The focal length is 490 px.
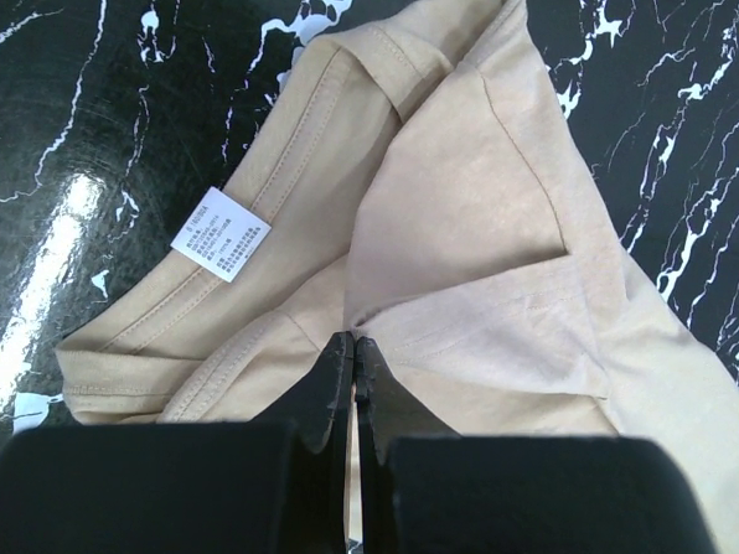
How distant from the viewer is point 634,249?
31.3 cm

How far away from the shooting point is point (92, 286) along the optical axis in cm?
19.7

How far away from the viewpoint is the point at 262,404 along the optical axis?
0.743ft

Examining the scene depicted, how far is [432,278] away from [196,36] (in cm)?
14.6

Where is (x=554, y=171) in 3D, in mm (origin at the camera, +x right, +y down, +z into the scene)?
(93, -53, 245)

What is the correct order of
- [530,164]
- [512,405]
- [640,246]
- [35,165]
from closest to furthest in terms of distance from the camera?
[35,165] → [530,164] → [512,405] → [640,246]

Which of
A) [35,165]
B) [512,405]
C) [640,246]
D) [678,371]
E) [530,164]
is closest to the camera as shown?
[35,165]

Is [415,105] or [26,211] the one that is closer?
[26,211]

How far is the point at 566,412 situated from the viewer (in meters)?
0.305

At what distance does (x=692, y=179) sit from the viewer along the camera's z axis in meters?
0.320

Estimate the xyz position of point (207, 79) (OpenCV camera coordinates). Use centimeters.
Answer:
(-6.6, -8.1, 19.7)

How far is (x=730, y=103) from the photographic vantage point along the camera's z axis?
12.51 inches

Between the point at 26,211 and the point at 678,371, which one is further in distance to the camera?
the point at 678,371

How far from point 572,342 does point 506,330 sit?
0.157ft

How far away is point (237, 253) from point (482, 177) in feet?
0.399

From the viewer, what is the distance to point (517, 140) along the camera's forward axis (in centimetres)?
23.4

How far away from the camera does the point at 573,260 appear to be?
0.870 feet

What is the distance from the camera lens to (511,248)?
0.253 m

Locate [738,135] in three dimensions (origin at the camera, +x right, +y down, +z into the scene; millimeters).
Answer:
(249, -95, 328)

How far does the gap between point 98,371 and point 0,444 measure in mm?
52

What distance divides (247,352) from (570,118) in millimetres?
214

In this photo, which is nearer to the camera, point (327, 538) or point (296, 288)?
point (327, 538)
